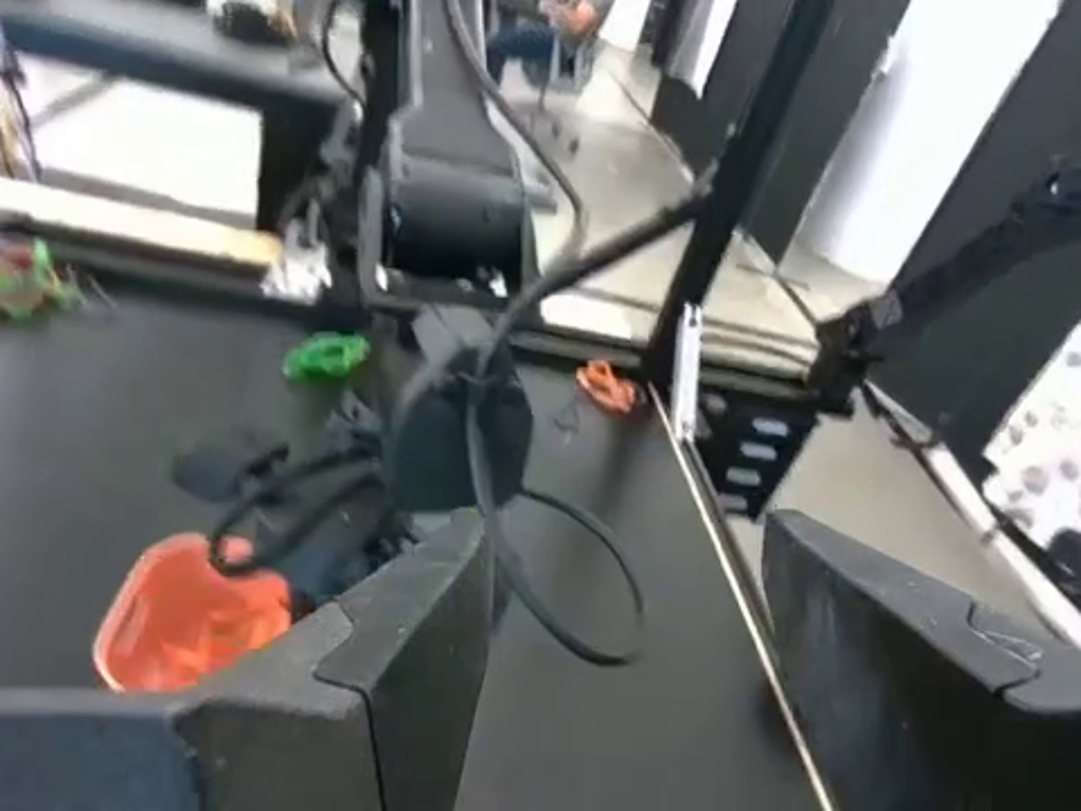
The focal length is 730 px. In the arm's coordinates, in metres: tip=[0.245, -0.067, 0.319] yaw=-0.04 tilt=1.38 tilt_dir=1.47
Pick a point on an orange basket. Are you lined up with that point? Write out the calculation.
Orange basket: pixel (190, 618)
Spot straight below the gripper: below the picture
Offset right in the picture: about -0.143 m
Offset up in the picture: about 0.213 m
Picture right, in the arm's axes = (cos(yaw), sin(yaw)) = (cos(-0.04), sin(-0.04)) = (0.999, -0.040)
Picture up, in the arm's axes = (-sin(yaw), cos(yaw)) = (0.040, 0.999)
Move = offset right * picture right + offset up * picture up = -0.143 * (0.999, -0.040) + 0.213 * (0.040, 0.999) = (-0.134, 0.219) m
Target = tip + move = (0.245, -0.067) + (-0.134, 0.219) = (0.111, 0.152) m
Length of the move = sqrt((-0.134)^2 + 0.219^2) = 0.257 m
Lined up (within 0.02 m)? 0.257 >= 0.02, so no
